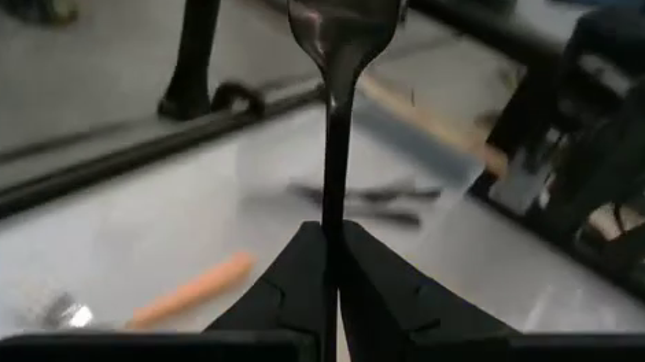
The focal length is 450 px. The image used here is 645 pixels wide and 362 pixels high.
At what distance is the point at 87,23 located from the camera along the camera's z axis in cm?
241.7

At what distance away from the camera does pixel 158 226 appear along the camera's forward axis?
389 millimetres

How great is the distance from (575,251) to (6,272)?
0.573 meters

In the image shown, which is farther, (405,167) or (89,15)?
(89,15)

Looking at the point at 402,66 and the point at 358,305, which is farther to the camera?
the point at 402,66

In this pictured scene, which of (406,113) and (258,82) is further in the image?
(258,82)

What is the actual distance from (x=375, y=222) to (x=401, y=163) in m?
0.136

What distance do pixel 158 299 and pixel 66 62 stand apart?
2174 millimetres

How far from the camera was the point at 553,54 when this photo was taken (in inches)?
33.06

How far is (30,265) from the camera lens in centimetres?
32.2

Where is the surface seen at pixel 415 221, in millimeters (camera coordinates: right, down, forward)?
(103, 45, 510)

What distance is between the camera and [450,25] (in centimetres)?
93.3

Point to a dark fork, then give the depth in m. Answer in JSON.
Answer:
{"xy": [342, 8], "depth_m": 0.092}

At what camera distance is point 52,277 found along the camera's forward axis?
0.320 metres

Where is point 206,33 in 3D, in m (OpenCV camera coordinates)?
(-0.489, -0.621, 1.812)

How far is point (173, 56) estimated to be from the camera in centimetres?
243.3

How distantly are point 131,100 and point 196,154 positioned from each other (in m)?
1.717

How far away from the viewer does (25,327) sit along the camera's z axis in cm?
28.6
